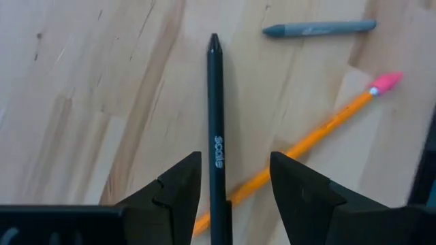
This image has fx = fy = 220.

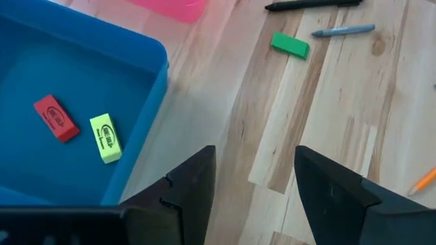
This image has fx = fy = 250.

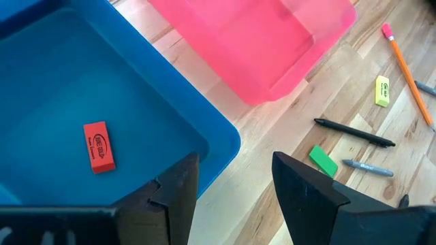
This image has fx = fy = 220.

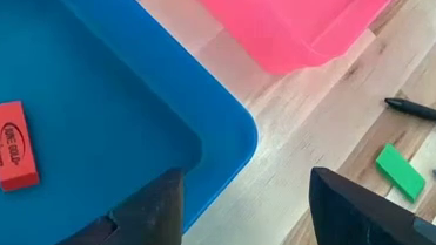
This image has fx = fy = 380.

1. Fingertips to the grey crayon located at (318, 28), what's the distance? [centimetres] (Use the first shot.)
about 11.3 cm
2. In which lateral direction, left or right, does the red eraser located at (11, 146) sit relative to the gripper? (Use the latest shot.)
left
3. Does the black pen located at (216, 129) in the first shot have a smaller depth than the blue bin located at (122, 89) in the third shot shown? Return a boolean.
true
